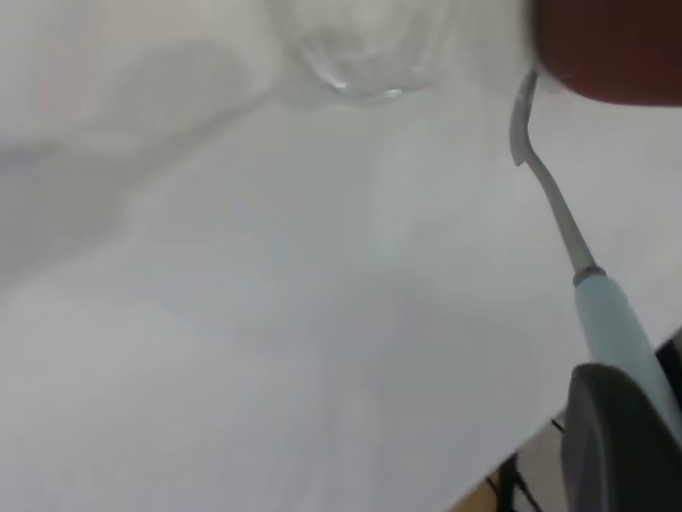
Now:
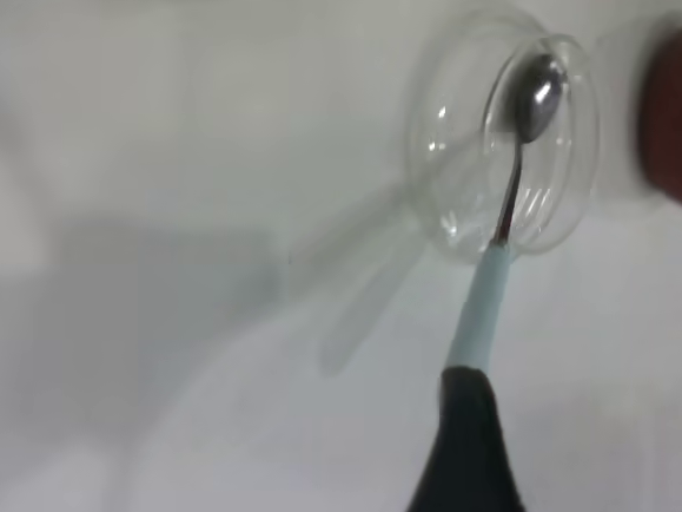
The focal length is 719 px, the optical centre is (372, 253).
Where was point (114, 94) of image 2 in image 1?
out of view
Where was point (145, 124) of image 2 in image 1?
out of view
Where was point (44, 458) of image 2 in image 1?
out of view
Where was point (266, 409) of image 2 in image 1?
[91, 202]
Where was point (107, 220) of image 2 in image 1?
out of view
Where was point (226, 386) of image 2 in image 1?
[42, 164]
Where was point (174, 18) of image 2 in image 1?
out of view
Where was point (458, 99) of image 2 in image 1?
out of view
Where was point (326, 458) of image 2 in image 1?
[162, 270]
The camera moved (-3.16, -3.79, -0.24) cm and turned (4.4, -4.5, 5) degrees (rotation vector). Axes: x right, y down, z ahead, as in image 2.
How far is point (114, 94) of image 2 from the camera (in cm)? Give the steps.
Match in image 1: out of view, so can't triangulate
Estimated depth: about 16.1 cm
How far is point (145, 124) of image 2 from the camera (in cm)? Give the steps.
Match in image 1: out of view, so can't triangulate
Estimated depth: about 16.8 cm
